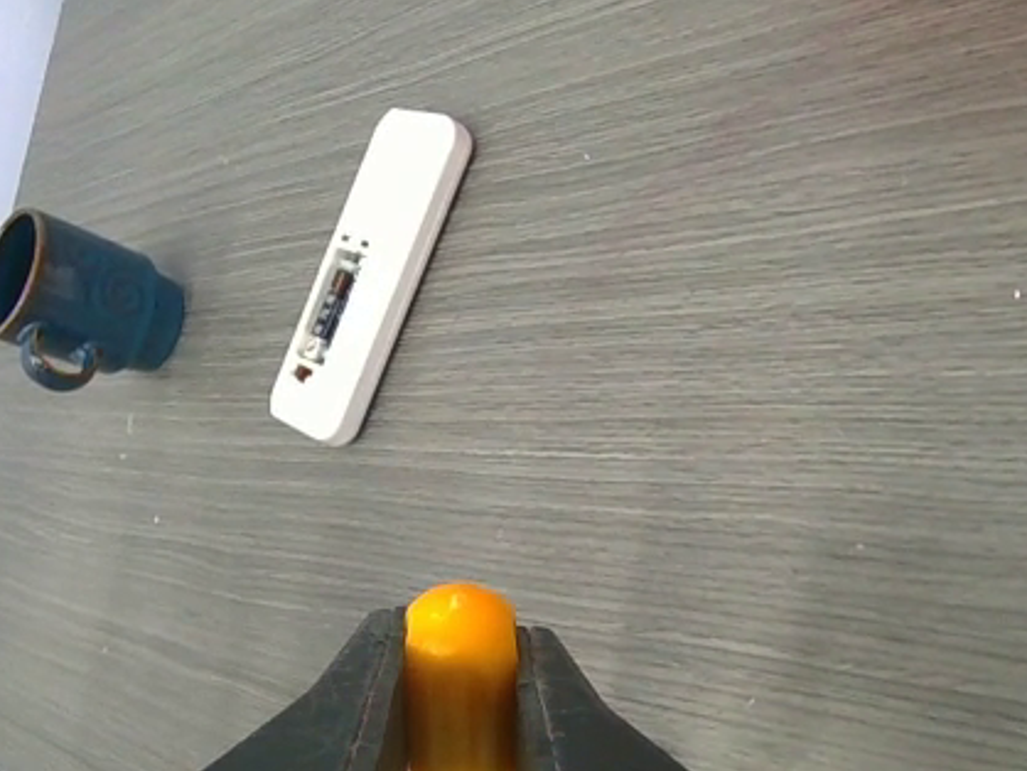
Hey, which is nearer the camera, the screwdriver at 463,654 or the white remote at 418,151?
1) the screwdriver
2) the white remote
1) the screwdriver

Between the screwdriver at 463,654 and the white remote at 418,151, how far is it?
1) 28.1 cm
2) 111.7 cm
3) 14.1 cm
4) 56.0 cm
1) 28.1 cm

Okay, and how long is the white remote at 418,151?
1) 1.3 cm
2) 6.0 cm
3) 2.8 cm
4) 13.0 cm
4) 13.0 cm

